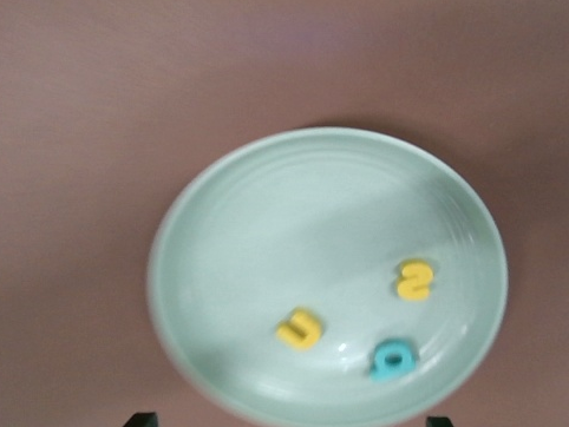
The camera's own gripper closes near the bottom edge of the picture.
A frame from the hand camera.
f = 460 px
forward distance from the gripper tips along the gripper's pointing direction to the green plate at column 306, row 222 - 4 inches.
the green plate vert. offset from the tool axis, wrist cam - 3 inches up.
